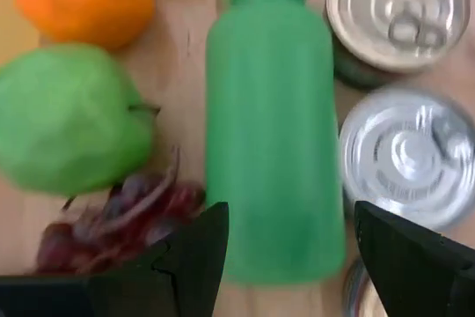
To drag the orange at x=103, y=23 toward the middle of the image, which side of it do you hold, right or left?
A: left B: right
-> B
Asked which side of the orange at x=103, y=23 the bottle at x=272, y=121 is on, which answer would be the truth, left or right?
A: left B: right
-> B
